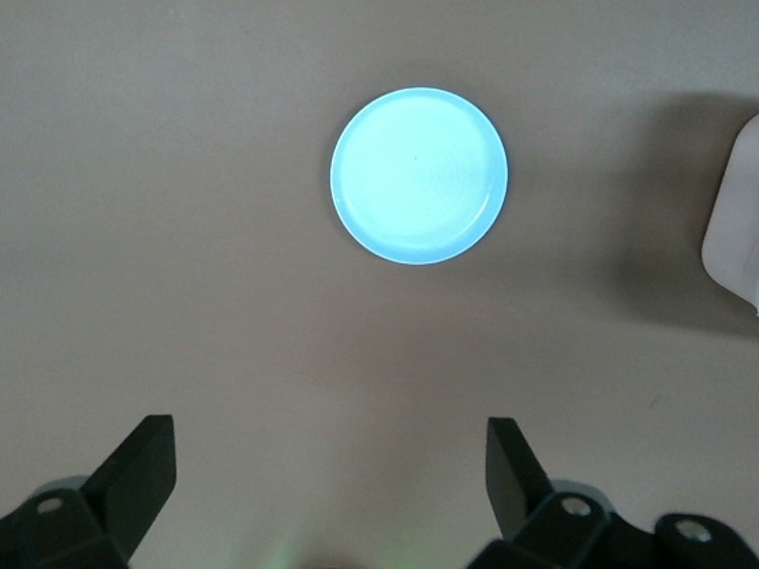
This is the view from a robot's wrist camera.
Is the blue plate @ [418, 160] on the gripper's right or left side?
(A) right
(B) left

(A)

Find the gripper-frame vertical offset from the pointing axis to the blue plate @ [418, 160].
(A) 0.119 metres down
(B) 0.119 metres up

(B)

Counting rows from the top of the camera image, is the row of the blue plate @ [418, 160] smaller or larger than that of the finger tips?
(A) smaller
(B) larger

(A)

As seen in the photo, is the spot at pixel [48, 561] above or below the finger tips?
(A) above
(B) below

(B)

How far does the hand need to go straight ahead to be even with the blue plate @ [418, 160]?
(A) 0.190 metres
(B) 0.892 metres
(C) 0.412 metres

(C)

